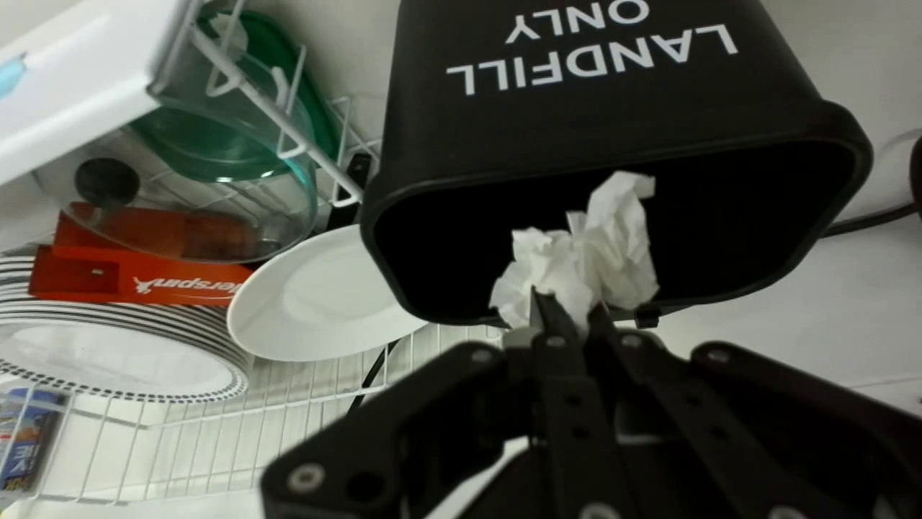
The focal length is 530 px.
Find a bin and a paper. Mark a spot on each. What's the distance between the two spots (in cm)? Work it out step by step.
Bin: at (555, 92), depth ≈ 19.6 cm
Paper: at (587, 265), depth ≈ 16.0 cm
Offset in the image plane ≈ 6.4 cm
Depth offset = 19.6 - 16.0 = 3.6 cm
Distance = √(offset in the image plane² + depth offset²) = √(6.4² + 3.6²) = 7.3 cm
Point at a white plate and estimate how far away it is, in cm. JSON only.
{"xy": [315, 311], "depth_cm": 50.7}
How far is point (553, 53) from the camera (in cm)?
20.9
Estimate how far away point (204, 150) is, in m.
0.36
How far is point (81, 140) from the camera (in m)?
0.20
